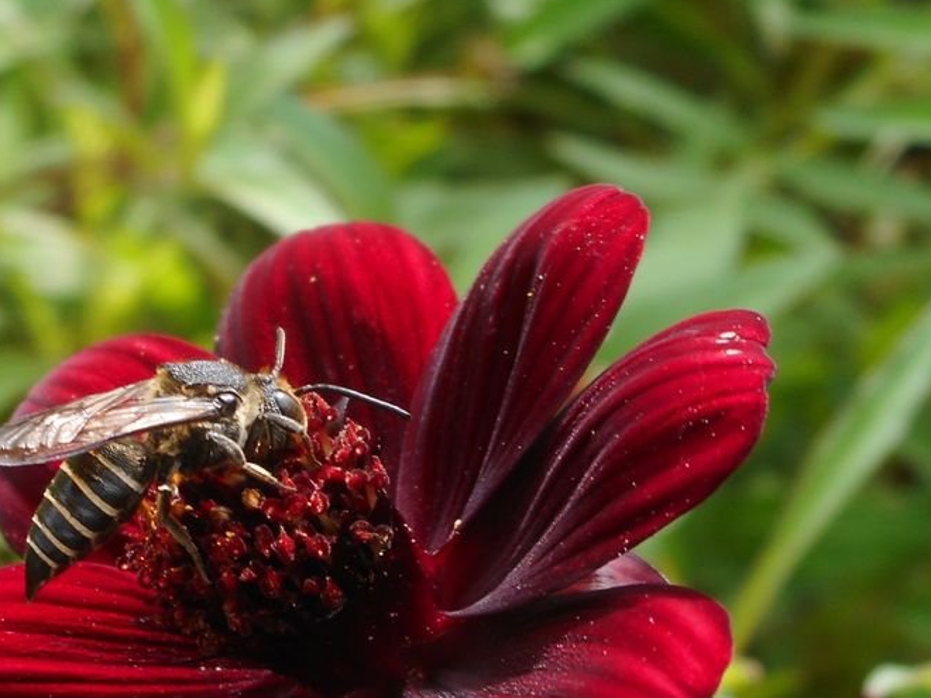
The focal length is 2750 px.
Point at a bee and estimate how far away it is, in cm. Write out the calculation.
Pixel: (151, 451)
Edge pixels: (33, 515), (391, 403)
Size in pixels = √((391 - 33)² + (515 - 403)²) = 375 px
Real size ≈ 1.4 cm
Depth = focal length × real size / size in pixels = 2750 × 1.4 / 375 = 10.3 cm
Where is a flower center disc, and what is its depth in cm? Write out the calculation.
Pixel: (270, 545)
Edge pixels: (161, 605), (388, 477)
Size in pixels = √((388 - 161)² + (605 - 477)²) = 261 px
Real size ≈ 1.0 cm
Depth = focal length × real size / size in pixels = 2750 × 1.0 / 261 = 10.5 cm
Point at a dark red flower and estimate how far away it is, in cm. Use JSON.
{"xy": [336, 633], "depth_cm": 10.8}
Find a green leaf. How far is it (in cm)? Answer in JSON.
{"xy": [856, 444], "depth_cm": 13.1}
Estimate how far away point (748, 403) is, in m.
0.09
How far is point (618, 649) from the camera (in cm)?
9.4
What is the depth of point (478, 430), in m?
0.11
